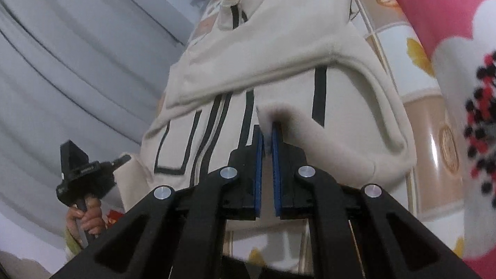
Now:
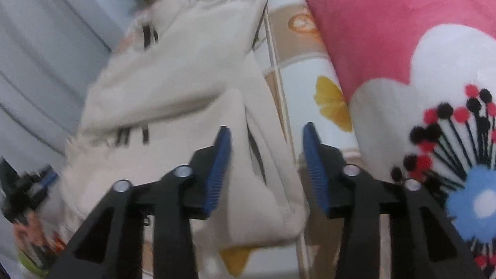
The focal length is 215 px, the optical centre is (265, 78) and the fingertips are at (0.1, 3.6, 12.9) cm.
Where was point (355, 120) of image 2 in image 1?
[436, 69]
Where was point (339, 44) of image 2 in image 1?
[418, 14]
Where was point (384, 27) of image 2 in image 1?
[451, 1]
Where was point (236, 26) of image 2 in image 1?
[333, 1]
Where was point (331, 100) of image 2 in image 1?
[419, 54]
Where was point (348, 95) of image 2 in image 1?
[430, 52]
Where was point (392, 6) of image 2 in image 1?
out of view
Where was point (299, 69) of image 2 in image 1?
[392, 33]
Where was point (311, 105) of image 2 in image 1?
[405, 58]
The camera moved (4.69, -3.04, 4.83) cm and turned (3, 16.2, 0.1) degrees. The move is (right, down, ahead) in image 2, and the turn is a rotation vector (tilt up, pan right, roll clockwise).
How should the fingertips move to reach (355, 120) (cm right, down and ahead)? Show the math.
Match in image 1: (436, 69)
Lens distortion: too large to triangulate
Estimated depth: about 14.9 cm
Right of the camera: about 6.8 cm
Down from the camera: about 3.1 cm
Offset = (right, down, depth) - fingertips = (6.8, 3.1, 14.9) - (0.1, 3.6, 12.9) = (6.7, -0.5, 2.0) cm
Between the fingers? no
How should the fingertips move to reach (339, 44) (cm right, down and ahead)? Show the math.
Match in image 1: (418, 14)
Lens distortion: too large to triangulate
Estimated depth: about 18.5 cm
Right of the camera: about 6.7 cm
Down from the camera: about -3.2 cm
Offset = (right, down, depth) - fingertips = (6.7, -3.2, 18.5) - (0.1, 3.6, 12.9) = (6.6, -6.8, 5.6) cm
Between the fingers? no
